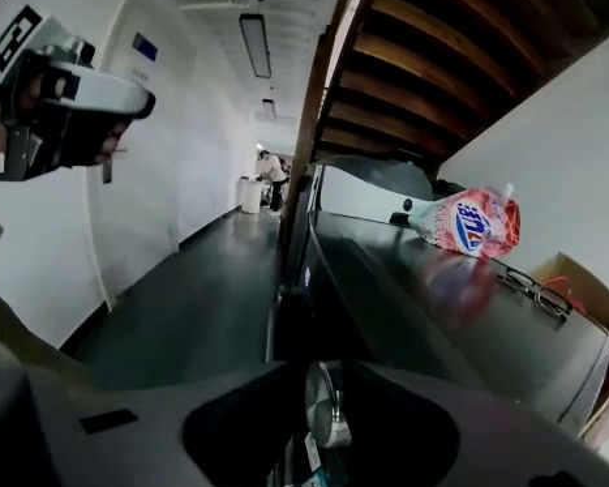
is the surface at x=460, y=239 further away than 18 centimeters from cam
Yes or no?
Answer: Yes.
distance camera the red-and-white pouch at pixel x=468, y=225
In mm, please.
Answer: Looks like 365 millimeters.
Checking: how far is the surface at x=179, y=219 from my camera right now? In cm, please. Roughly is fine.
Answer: I'd estimate 209 centimeters.
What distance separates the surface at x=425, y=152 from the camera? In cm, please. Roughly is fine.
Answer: The depth is 163 centimeters.
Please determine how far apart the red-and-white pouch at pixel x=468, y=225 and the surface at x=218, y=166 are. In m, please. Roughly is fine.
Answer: That's roughly 3.50 meters.
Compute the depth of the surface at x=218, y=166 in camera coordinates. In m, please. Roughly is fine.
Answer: 3.10 meters.
